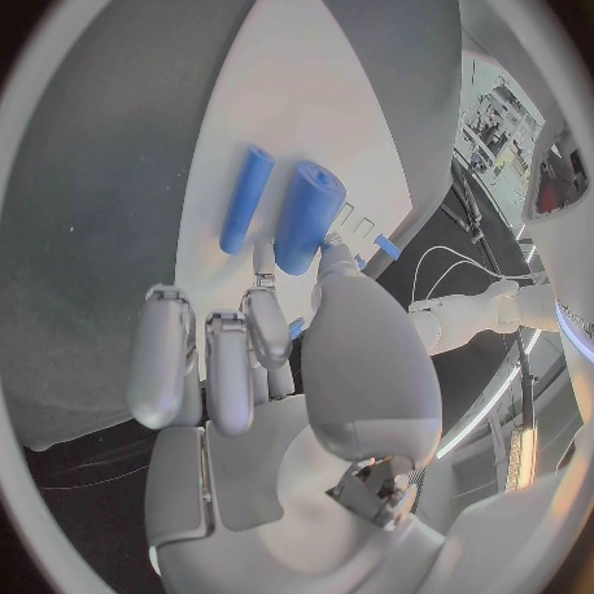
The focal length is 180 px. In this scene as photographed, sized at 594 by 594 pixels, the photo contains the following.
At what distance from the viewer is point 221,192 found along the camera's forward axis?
0.084 m

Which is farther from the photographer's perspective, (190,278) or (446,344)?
(446,344)

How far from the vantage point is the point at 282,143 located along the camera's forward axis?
0.082 m

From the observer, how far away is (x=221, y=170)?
7.5 cm

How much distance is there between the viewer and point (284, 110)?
69 mm

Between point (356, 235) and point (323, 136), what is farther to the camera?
point (356, 235)

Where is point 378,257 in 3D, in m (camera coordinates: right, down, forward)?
(0.215, -0.084, 0.431)

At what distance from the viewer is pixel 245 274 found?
0.494 ft

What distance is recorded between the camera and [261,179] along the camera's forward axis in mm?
76

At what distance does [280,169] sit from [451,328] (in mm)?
459

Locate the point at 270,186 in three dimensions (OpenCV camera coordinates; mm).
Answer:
(-16, -55, 100)

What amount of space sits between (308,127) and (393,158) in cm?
11.9

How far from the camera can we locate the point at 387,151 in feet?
0.427

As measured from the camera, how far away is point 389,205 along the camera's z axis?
21.9 centimetres

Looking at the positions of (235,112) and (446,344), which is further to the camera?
(446,344)

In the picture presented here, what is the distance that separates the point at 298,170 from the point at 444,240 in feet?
2.581
